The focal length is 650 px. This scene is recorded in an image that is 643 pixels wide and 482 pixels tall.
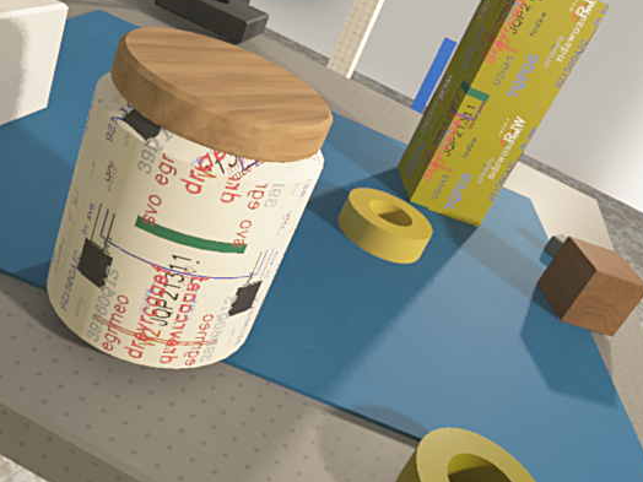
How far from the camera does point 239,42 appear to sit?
0.712m

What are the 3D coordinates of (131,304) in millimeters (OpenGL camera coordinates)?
(-69, -23, -238)

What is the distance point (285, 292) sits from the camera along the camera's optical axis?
0.342 metres

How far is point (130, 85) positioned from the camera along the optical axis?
213 millimetres

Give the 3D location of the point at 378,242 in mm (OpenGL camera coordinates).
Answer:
(36, -1, -413)

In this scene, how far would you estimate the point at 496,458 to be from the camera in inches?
10.68

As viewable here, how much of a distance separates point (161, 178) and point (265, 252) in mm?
51

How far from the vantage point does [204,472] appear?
23.2 centimetres

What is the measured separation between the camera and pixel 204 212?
0.720ft

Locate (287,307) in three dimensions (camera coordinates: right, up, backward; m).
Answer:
(-0.017, -0.034, -0.332)

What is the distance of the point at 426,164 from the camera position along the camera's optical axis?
1.663 ft

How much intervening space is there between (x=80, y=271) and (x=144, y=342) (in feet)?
0.116

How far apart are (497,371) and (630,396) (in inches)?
4.06

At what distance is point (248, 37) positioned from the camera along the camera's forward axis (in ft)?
2.407

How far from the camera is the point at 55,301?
0.841 ft
